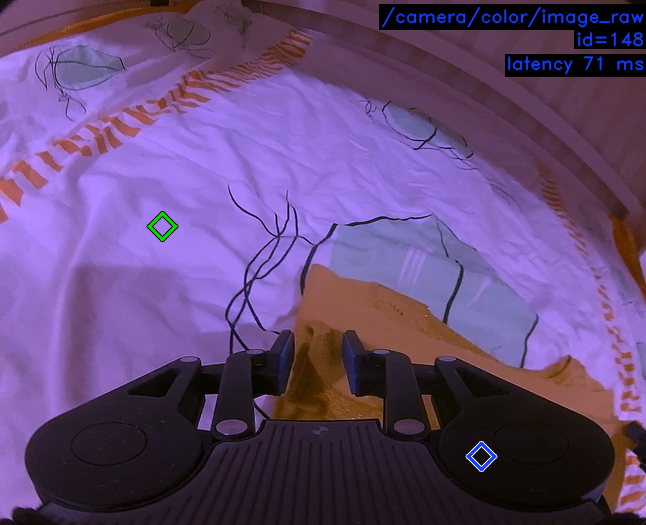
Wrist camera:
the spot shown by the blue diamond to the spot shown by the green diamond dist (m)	0.224
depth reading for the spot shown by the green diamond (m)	0.199
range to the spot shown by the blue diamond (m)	0.045
